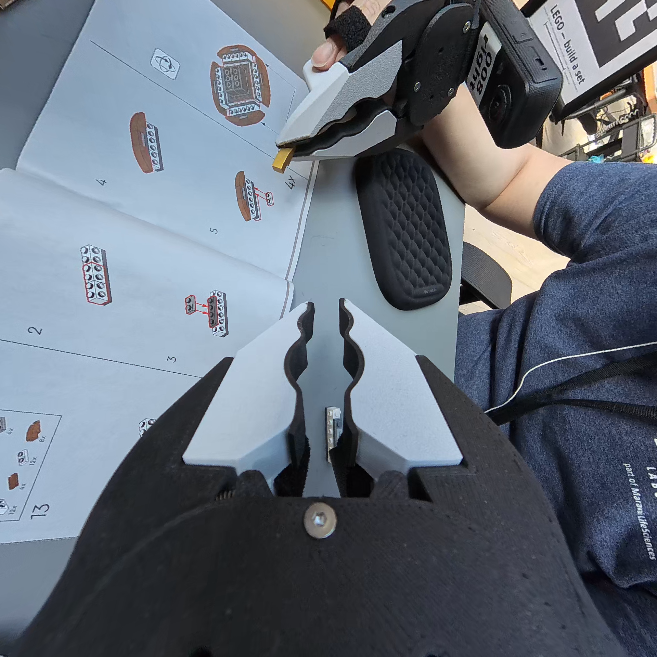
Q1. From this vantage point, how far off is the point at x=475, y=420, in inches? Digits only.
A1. 2.9

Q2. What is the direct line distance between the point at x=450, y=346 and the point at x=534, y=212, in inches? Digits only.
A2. 8.7

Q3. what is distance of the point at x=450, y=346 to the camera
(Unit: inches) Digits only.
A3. 14.6

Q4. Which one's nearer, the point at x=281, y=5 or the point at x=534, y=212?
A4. point at x=281, y=5

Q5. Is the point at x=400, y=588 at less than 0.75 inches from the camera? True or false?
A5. false

